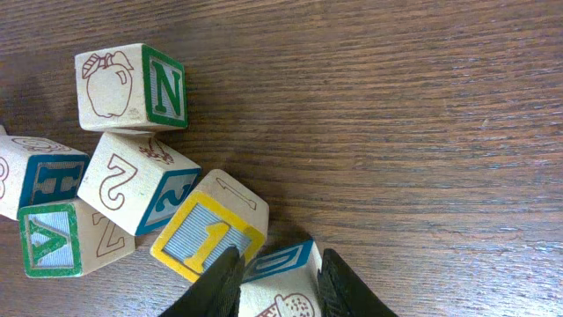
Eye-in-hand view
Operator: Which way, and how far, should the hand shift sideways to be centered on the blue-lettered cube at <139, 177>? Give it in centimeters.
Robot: Left: 5.2 centimeters.
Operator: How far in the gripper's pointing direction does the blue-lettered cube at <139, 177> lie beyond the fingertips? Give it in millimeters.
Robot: 21 millimeters.
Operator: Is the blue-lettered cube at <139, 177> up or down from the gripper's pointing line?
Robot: Up.
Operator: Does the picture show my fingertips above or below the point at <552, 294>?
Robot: Above.
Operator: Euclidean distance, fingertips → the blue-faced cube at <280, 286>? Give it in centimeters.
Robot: 0.8 centimeters.
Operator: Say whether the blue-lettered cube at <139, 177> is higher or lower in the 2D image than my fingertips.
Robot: Higher.
